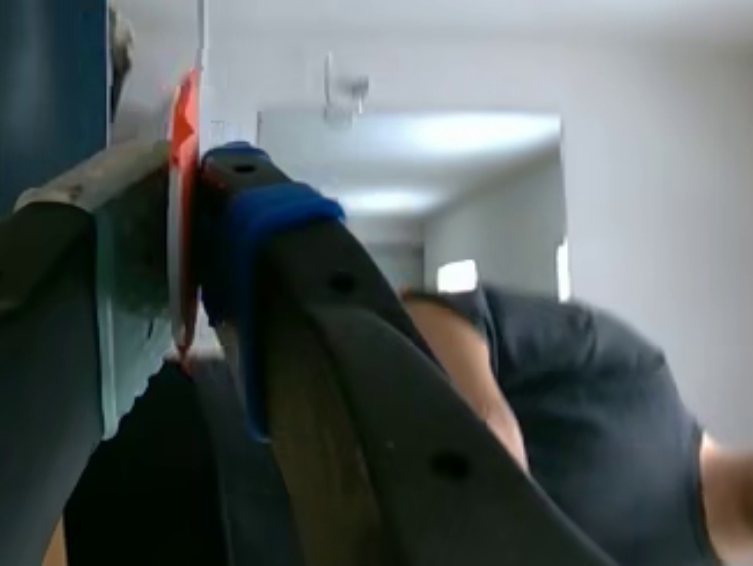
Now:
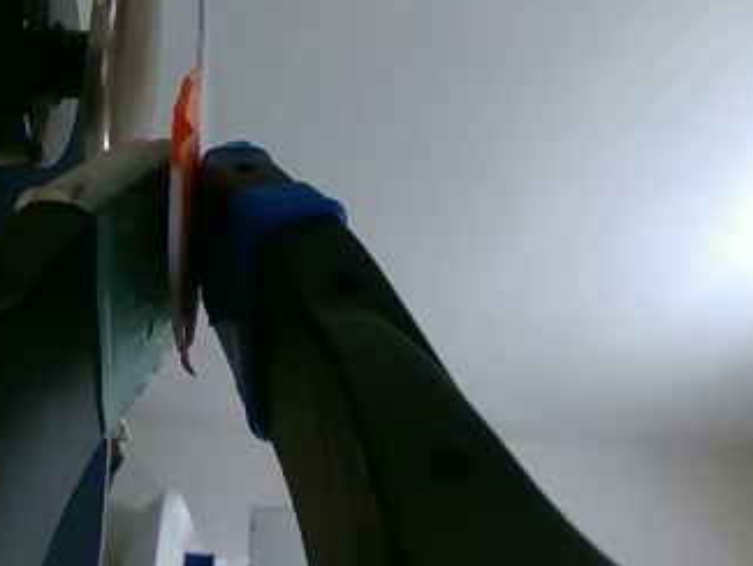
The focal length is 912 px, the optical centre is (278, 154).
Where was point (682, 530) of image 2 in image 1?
[662, 129]
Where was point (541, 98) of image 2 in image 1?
out of view
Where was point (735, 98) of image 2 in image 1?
out of view
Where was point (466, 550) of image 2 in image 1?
on the gripper
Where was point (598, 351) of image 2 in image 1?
out of view
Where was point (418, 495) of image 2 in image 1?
on the gripper
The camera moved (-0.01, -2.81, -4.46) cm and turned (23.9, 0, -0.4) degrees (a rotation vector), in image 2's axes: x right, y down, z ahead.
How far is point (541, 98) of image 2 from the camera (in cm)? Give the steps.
In image 1: out of view, so can't triangulate
Depth ≈ 145.8 cm
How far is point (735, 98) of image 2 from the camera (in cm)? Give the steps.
In image 1: out of view, so can't triangulate
Depth ≈ 144.2 cm
